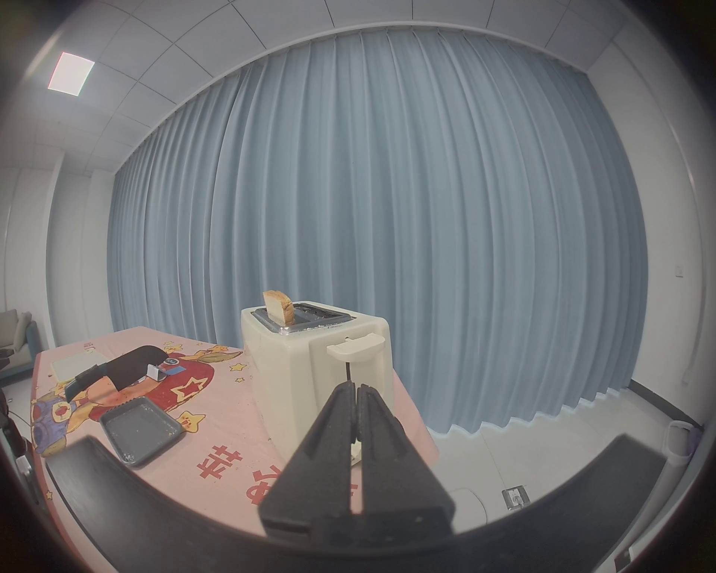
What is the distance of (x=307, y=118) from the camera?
90.9cm

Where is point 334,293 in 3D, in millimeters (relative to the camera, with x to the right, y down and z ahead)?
(-115, 37, 942)

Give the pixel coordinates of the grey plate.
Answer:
(141, 429)

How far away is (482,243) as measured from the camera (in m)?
0.832

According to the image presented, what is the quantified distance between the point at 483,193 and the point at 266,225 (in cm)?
113.6

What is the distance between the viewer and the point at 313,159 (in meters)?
0.946

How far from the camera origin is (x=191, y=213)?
41.25 inches

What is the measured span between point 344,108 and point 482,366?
1643 mm

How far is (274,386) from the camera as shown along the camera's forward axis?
15.5cm

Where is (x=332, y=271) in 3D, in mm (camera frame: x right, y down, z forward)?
(-126, -72, 930)

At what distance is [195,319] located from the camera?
1.128 metres

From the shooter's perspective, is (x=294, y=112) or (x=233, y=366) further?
(x=294, y=112)

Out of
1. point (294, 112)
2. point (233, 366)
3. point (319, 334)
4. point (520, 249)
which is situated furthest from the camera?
point (294, 112)

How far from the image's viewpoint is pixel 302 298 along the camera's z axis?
974mm

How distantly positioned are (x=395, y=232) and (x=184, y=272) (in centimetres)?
148.8

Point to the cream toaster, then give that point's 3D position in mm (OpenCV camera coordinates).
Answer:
[312,373], at (-36, 69, 143)

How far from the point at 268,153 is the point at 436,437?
1.937 meters

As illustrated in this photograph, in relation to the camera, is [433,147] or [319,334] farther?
[433,147]

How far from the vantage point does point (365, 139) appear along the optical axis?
2.779 feet
